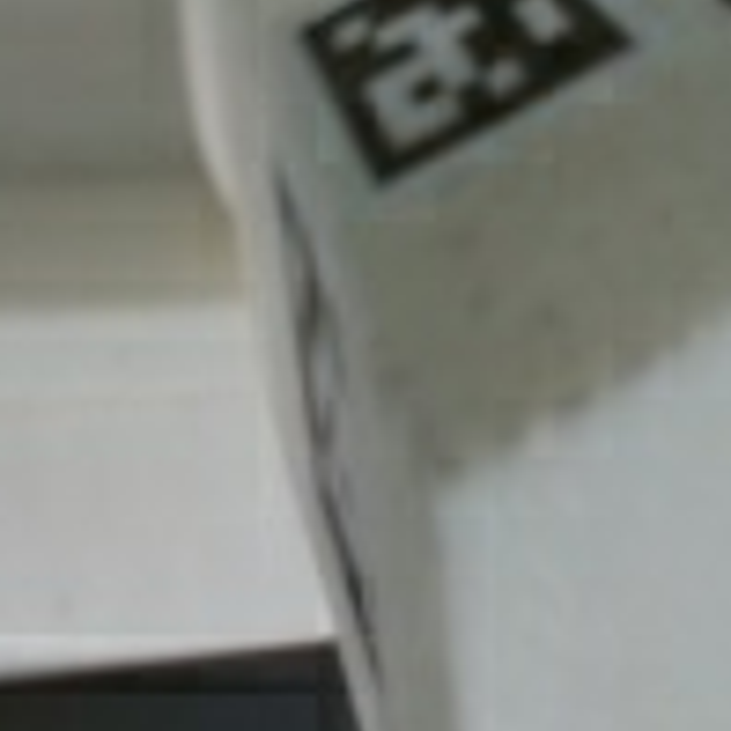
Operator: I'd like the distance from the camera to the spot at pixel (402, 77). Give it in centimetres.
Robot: Around 9.2 centimetres.
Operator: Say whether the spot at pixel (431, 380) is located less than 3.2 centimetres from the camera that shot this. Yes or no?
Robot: no
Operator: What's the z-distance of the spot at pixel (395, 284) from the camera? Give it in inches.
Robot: Looks like 3.1 inches.
